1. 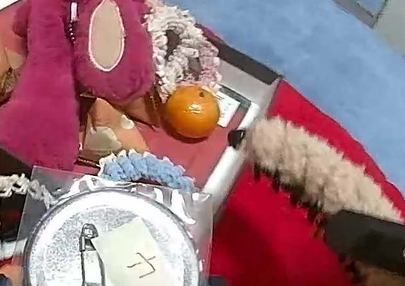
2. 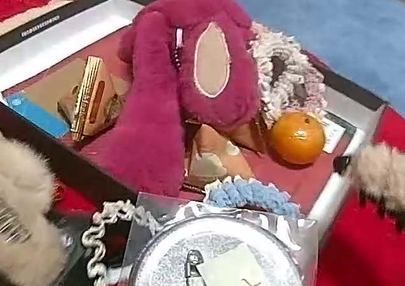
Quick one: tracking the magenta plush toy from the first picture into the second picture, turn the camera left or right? Right
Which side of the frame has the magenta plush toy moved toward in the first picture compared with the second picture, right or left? Left
